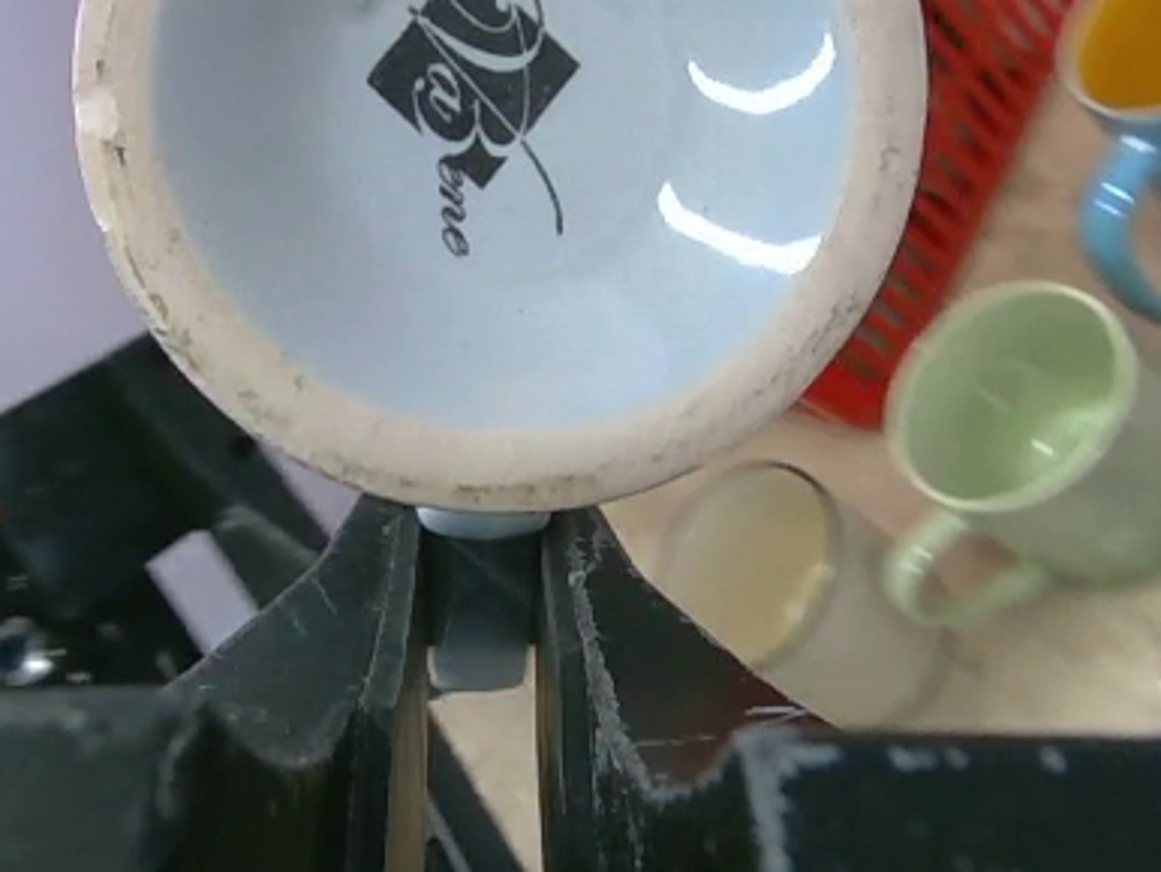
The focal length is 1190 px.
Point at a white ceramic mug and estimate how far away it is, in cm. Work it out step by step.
Pixel: (497, 49)
Opposite edges: (76, 87), (921, 87)
Span in the image = 921 − 76 = 845 px
Physical span ≈ 6.5 cm
Depth = focal length × physical span ÷ span in the image = 1190 × 6.5 ÷ 845 = 9.2 cm
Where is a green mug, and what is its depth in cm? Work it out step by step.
Pixel: (1039, 428)
Opposite edges: (1055, 284), (1055, 584)
Span in the image = 584 − 284 = 300 px
Physical span ≈ 11.3 cm
Depth = focal length × physical span ÷ span in the image = 1190 × 11.3 ÷ 300 = 44.8 cm
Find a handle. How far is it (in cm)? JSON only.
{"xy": [1141, 163], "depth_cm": 39.3}
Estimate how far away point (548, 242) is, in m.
0.100
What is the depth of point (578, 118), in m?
0.099
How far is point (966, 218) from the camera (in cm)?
55.5
